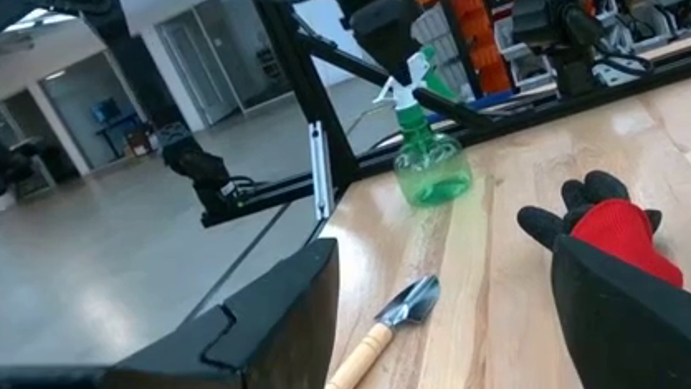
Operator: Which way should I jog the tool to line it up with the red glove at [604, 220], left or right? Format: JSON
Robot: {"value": "right"}
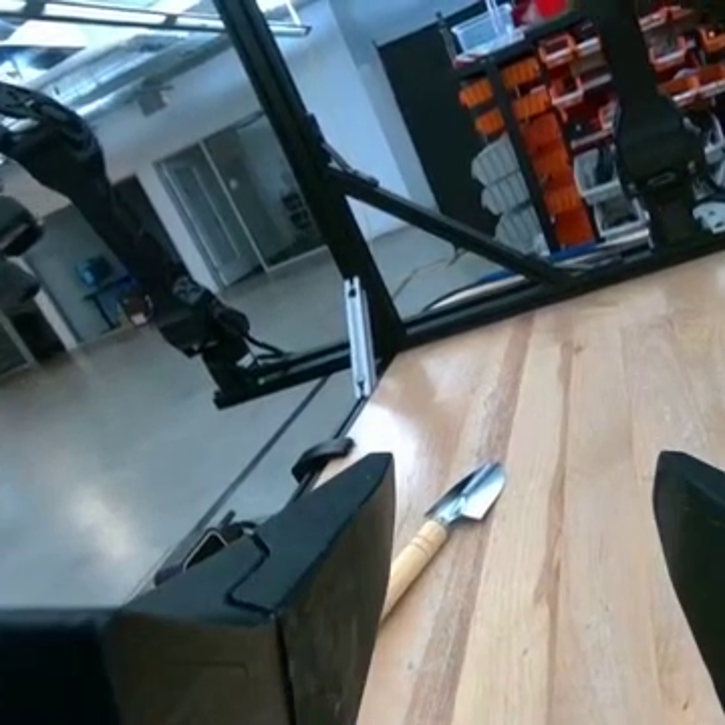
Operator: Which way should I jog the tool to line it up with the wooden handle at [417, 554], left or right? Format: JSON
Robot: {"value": "left"}
